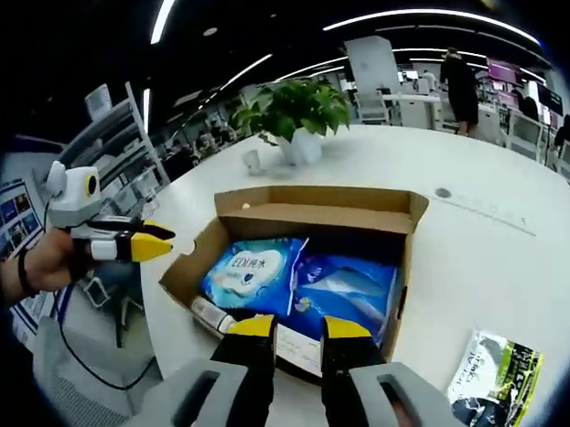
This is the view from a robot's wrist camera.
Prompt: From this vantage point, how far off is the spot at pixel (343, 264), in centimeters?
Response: Roughly 19.8 cm from the viewpoint.

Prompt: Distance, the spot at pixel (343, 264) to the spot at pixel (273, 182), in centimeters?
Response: I get 43.9 cm.

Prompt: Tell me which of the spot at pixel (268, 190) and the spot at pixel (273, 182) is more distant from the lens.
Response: The more distant is the spot at pixel (273, 182).

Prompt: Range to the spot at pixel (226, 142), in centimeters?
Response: Looks like 522.1 cm.

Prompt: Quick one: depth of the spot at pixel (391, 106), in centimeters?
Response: That's 250.0 cm.

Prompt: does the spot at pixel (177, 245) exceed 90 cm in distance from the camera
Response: No

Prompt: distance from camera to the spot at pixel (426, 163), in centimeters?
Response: About 42.8 cm from the camera.

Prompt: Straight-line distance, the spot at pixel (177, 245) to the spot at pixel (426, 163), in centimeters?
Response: I'd say 74.4 cm.

